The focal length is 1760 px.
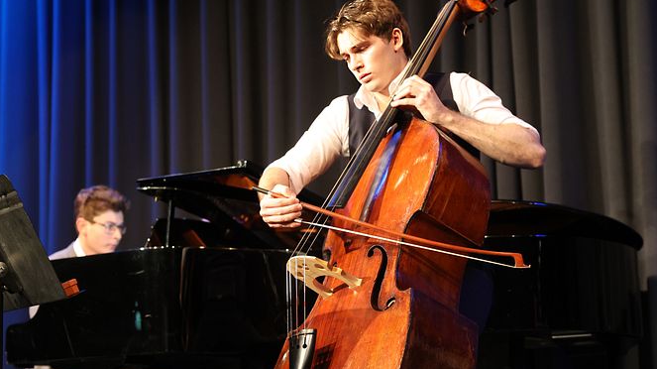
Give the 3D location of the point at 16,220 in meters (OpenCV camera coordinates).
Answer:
(-0.84, 0.10, 4.76)

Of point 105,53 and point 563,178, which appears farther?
point 105,53

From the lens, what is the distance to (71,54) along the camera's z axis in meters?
10.6

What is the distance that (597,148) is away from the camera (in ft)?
25.4

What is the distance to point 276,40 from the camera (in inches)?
375

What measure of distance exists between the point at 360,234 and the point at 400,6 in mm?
5157

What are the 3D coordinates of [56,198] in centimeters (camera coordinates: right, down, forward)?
(-159, 8, 1030)

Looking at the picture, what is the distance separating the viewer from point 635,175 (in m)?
7.37

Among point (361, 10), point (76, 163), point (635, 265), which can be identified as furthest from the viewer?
point (76, 163)

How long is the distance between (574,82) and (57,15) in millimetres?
3992

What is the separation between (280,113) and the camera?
942 centimetres

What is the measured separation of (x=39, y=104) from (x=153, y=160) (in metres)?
1.03

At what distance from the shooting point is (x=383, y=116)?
4247 millimetres

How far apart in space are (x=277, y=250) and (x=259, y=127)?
3.67m

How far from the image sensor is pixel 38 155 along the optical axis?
1073 cm

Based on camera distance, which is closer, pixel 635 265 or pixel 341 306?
pixel 341 306

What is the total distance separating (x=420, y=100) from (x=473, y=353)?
2.40ft

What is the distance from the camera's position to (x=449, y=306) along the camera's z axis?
3.73 meters

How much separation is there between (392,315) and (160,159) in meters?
6.77

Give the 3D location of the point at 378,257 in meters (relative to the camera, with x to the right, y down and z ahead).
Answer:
(0.10, 0.15, 3.69)

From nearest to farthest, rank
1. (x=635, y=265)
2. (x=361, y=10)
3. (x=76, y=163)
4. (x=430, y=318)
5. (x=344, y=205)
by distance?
1. (x=430, y=318)
2. (x=344, y=205)
3. (x=361, y=10)
4. (x=635, y=265)
5. (x=76, y=163)

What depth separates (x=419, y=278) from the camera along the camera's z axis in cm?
364

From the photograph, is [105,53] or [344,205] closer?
[344,205]
